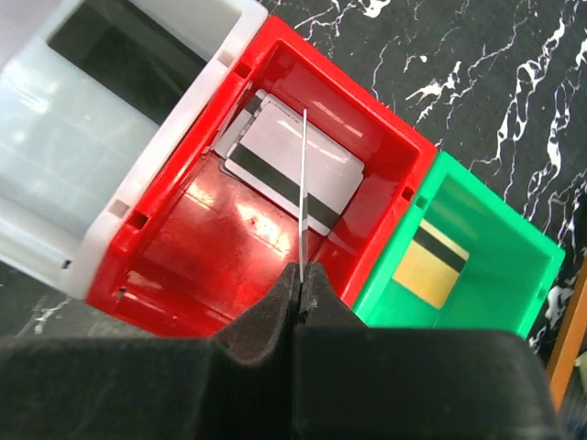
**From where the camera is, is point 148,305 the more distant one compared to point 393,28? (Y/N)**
N.

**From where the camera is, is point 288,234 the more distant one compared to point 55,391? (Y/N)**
Y.

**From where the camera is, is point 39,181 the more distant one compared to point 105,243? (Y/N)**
Y.

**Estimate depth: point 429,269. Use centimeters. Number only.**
31.2

